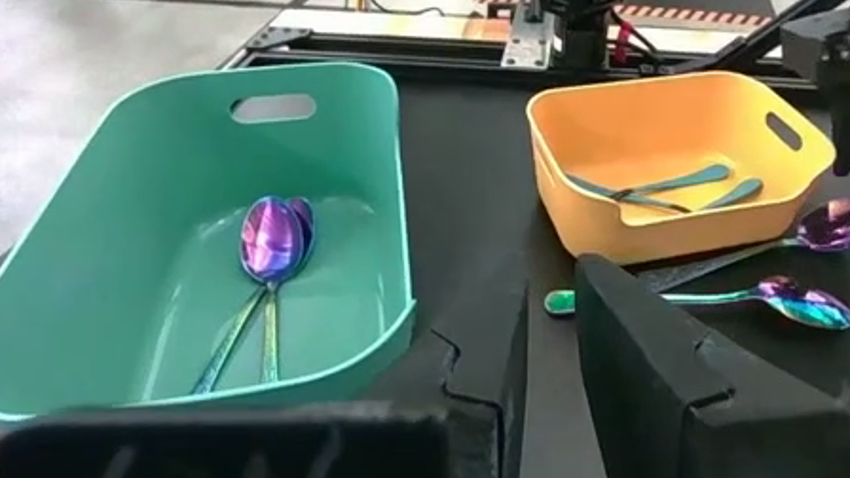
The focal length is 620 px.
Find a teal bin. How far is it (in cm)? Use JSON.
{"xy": [118, 291], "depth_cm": 36.0}
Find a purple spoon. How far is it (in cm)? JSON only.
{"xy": [843, 220], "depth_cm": 44.0}
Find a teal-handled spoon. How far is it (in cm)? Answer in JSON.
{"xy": [801, 304], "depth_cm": 39.6}
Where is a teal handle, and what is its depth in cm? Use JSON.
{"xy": [240, 327], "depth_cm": 39.1}
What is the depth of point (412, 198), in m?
0.510
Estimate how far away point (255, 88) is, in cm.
44.2
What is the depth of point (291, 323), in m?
0.398
